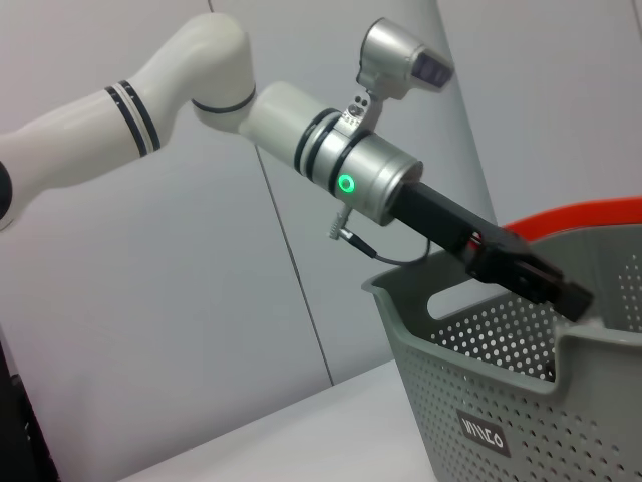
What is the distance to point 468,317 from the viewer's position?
0.614m

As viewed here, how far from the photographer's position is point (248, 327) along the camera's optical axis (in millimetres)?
905

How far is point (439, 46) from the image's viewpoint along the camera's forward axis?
3.130 feet

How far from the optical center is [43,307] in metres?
0.824

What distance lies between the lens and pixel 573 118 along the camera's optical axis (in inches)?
27.54

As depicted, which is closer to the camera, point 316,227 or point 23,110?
point 23,110

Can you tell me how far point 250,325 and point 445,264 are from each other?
1.294 ft

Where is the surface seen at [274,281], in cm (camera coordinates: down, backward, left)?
(5.8, -91.1, 7.9)

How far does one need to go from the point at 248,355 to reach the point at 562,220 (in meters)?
0.494

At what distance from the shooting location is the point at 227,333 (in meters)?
0.896

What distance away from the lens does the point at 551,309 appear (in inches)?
24.88

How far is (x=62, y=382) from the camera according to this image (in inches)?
32.89

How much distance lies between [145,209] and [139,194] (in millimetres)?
22

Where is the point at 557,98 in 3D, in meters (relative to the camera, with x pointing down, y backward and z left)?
(-0.168, -0.715, -0.269)

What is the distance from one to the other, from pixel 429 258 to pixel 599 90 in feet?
0.851

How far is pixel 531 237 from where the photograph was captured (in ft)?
2.061

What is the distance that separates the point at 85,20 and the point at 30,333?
426mm

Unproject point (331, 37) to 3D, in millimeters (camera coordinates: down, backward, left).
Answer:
(-307, -911, -7)

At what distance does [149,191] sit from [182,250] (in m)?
0.094
